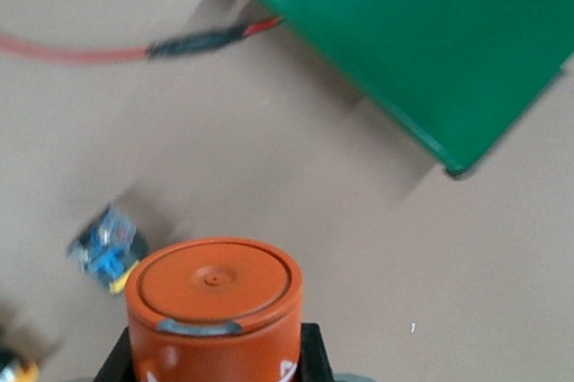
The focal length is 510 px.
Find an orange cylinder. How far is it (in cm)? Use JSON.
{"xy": [214, 304], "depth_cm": 12.0}
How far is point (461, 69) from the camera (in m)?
0.263
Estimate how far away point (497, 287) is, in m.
0.382
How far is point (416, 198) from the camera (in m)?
0.355
